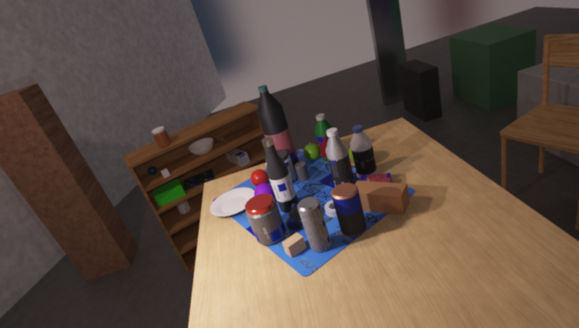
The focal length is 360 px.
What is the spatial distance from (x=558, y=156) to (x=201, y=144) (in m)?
2.327

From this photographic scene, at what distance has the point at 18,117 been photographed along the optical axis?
81.03 inches

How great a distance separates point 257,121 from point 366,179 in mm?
1444

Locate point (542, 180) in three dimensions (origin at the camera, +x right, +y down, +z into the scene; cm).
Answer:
(154.6, 9.8, 219.9)

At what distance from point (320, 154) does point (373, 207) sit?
0.389 metres

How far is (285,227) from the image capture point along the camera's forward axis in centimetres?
97.4

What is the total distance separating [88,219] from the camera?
2.396 metres

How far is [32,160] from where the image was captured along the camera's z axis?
7.127 feet

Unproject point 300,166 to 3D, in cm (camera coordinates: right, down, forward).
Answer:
(3.7, 0.8, 116.8)

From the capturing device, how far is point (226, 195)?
1.227 metres

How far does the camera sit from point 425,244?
80.8 centimetres

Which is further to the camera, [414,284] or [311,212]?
[311,212]

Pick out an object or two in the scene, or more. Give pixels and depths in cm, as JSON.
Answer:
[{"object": "can", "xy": [349, 209], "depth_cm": 85.1}, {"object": "plate", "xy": [231, 201], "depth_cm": 120.0}, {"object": "bottle", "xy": [275, 123], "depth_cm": 118.2}]

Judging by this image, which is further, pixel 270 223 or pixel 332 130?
pixel 332 130

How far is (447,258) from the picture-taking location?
758 mm

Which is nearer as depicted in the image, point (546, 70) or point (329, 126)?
point (329, 126)

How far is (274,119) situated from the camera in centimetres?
117.6

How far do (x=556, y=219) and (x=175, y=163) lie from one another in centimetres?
218.5
